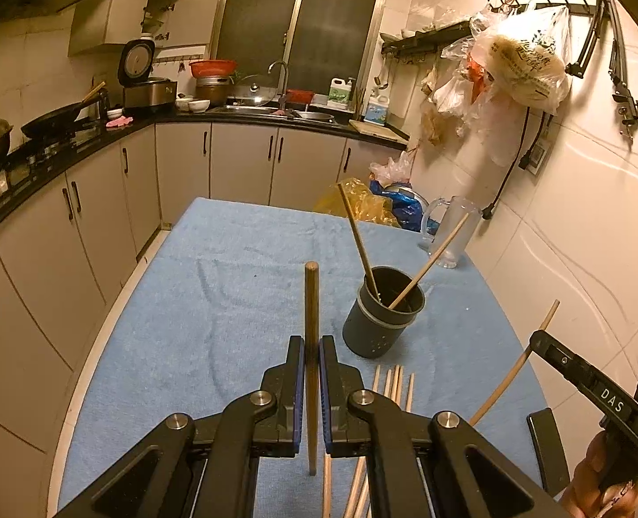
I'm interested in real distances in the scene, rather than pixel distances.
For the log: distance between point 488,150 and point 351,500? 0.833 m.
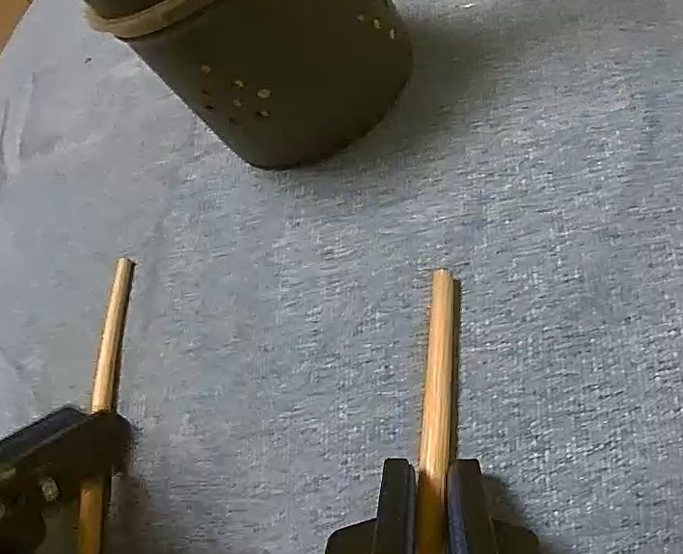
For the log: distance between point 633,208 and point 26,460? 0.173 m.
